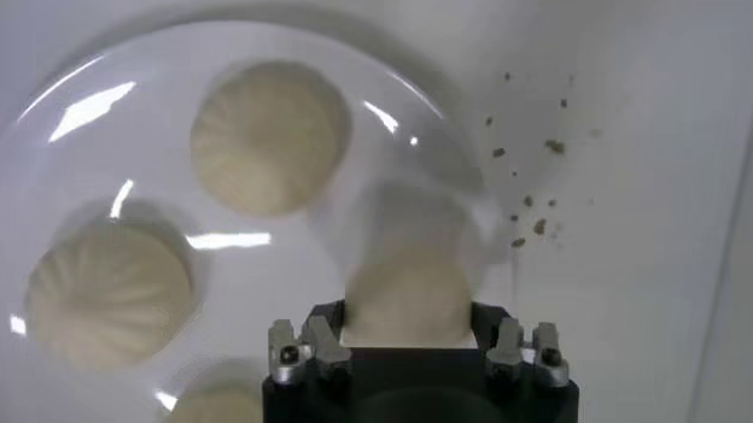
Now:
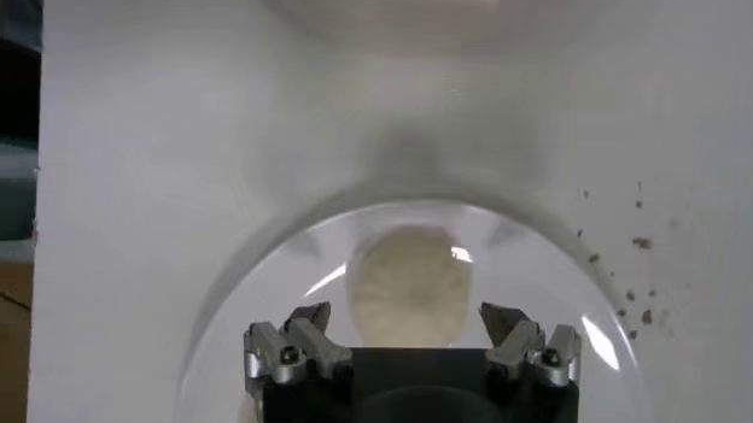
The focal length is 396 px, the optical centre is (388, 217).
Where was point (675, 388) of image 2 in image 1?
[546, 301]
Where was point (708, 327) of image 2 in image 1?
[598, 248]
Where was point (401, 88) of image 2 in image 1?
out of view
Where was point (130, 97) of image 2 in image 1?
out of view
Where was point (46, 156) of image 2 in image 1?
out of view
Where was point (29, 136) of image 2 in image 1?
out of view
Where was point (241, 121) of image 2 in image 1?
out of view
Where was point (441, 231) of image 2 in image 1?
[328, 82]
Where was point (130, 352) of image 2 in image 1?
out of view
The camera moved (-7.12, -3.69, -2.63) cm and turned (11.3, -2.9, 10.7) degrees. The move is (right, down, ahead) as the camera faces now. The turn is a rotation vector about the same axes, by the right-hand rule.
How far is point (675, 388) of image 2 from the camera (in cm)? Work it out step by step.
Match in image 1: (546, 301)
Lens distortion: small
Corrected for the turn = (546, 301) rotated by (-11.3, 2.9, -10.7) degrees = (601, 354)
Disparity in x = 601 - 675 = -74 px
Pixels from centre = 601 - 388 = 213 px
Depth = (focal length × move right - pixels from centre × move ahead) / disparity = (396 × (-7.12) - 213 × (-2.63)) / (-74) = (-2819.52 - (-560.19)) / (-74) = -2259.33 / (-74) = 30.5 cm
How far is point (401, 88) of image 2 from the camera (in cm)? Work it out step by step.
Match in image 1: out of view, so can't triangulate
Depth by eye ≈ 30.4 cm
